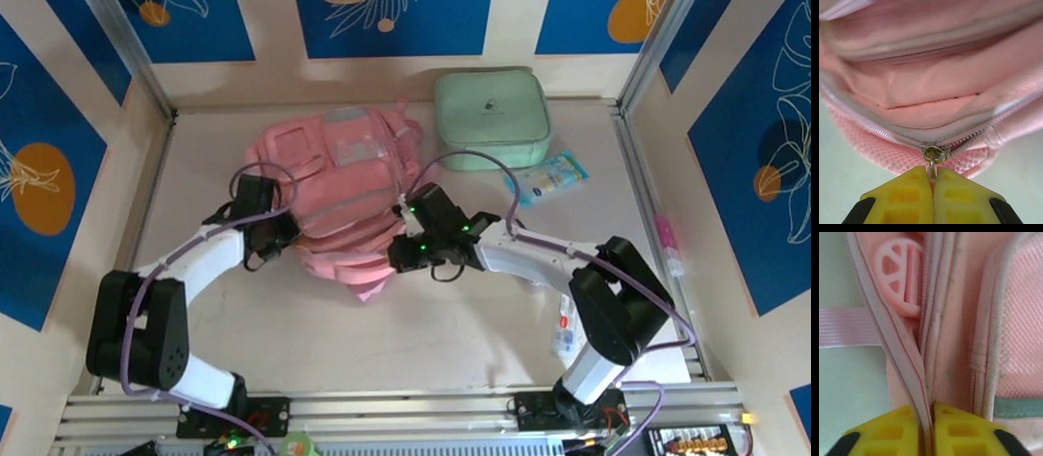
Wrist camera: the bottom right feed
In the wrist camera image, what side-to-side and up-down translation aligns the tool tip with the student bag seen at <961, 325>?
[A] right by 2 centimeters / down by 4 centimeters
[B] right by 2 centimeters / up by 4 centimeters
[B] right by 2 centimeters / up by 4 centimeters
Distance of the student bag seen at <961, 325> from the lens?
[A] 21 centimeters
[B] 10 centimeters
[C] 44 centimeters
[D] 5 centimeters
[B] 10 centimeters
